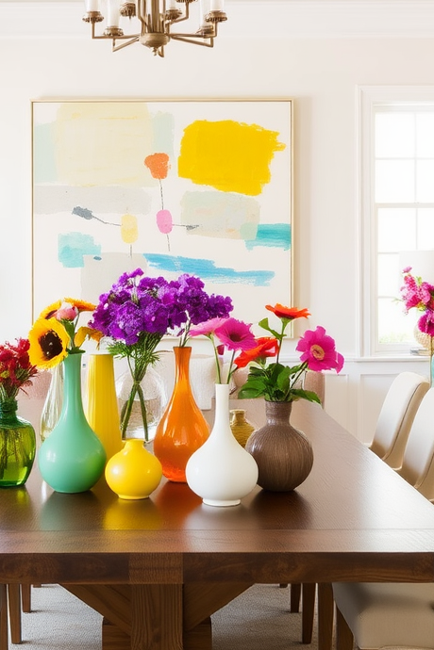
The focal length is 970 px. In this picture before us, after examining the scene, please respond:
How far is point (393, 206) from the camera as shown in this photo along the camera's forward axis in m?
5.98

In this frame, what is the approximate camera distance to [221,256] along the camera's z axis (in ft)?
18.8

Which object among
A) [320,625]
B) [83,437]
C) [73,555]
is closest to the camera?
[73,555]

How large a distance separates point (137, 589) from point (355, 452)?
3.28 feet

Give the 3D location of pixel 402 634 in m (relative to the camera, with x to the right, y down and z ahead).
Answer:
(0.45, 0.76, 2.44)

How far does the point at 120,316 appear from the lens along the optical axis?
224cm

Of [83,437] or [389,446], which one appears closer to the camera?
[83,437]

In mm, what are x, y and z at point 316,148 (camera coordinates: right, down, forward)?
(586, -1052, 5818)

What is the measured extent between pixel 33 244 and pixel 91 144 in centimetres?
68

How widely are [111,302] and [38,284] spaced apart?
11.3ft

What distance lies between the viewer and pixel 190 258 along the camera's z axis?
5.70 meters

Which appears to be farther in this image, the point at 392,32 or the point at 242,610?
the point at 392,32

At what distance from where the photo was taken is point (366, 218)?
587cm

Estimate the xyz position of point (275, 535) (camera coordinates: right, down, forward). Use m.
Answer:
(0.12, 0.43, 2.01)

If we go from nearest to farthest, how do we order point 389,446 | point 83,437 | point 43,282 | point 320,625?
point 83,437 < point 320,625 < point 389,446 < point 43,282

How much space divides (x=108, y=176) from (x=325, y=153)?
1.30m

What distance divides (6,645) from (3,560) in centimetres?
134

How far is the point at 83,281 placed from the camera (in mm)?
5669

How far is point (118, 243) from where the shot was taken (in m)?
5.67

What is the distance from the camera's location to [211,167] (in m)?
5.68

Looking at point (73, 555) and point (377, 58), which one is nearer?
point (73, 555)

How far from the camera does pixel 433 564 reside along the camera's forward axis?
6.30ft

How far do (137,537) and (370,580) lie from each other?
1.54 feet
